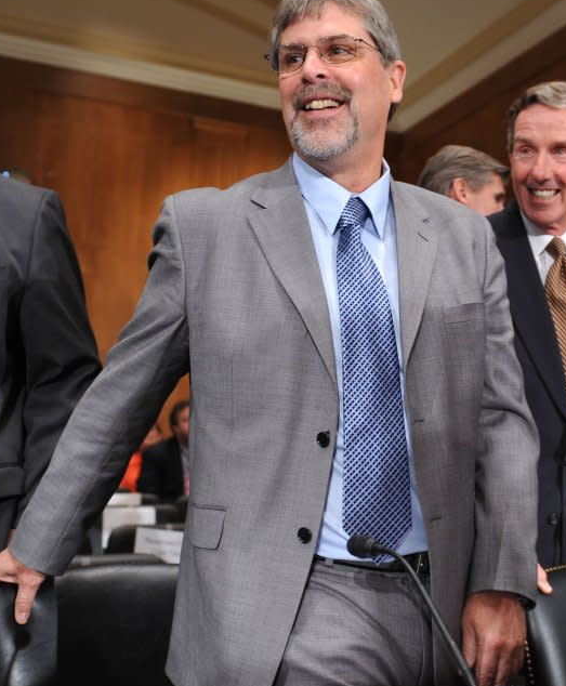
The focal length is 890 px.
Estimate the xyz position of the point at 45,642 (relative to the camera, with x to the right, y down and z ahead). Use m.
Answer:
(-0.36, 0.45, 1.35)

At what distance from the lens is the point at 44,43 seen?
7.43 meters

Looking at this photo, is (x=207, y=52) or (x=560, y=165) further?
(x=207, y=52)

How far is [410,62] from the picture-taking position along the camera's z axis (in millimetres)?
7200

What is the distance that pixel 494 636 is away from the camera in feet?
4.69

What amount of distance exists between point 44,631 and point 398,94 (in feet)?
3.94

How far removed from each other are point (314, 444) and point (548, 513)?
788mm

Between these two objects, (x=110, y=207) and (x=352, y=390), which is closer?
(x=352, y=390)

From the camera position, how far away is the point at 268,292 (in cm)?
147

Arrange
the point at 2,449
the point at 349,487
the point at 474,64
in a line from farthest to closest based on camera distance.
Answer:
the point at 474,64 → the point at 2,449 → the point at 349,487

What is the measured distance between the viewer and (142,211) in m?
7.79

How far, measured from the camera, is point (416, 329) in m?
1.48

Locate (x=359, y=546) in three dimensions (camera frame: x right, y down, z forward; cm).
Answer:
(9, 24, 105)

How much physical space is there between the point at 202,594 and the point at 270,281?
51 centimetres

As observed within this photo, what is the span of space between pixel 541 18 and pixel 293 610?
5720 mm

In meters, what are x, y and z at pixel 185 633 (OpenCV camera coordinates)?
(-0.15, 0.46, 1.41)

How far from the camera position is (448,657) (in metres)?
1.41

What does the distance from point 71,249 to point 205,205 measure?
1.72 feet

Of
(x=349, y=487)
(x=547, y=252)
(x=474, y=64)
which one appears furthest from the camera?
(x=474, y=64)

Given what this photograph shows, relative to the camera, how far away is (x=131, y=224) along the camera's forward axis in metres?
7.73

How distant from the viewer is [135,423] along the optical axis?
1497mm

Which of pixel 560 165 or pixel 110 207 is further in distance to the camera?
pixel 110 207

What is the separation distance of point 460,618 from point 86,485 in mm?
654
